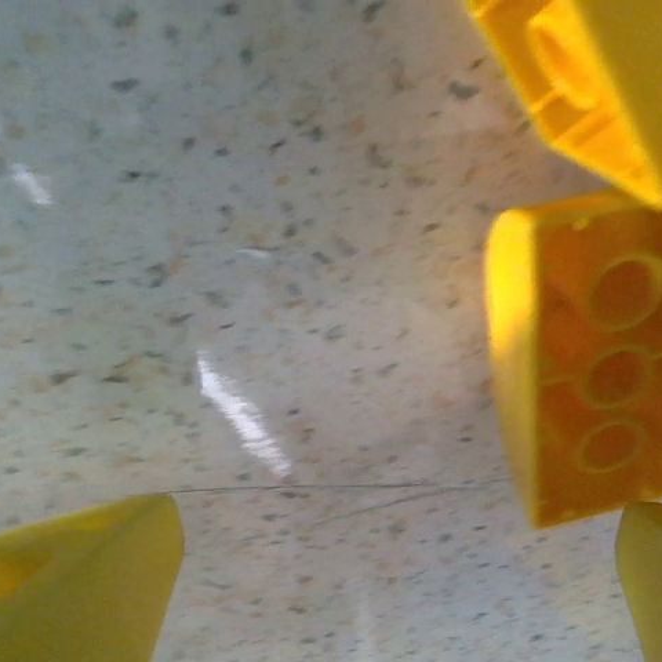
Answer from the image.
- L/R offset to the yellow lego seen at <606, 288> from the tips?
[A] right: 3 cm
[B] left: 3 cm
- A
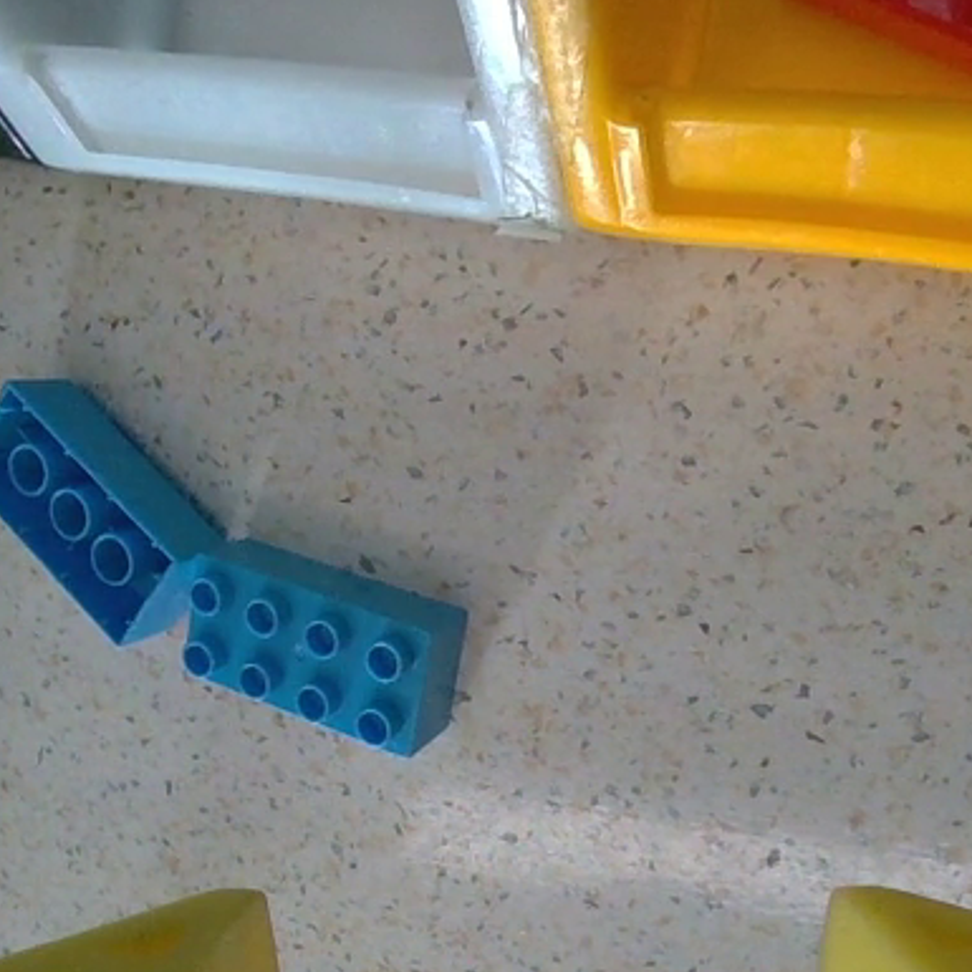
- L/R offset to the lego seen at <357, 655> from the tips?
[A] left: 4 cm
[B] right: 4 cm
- A
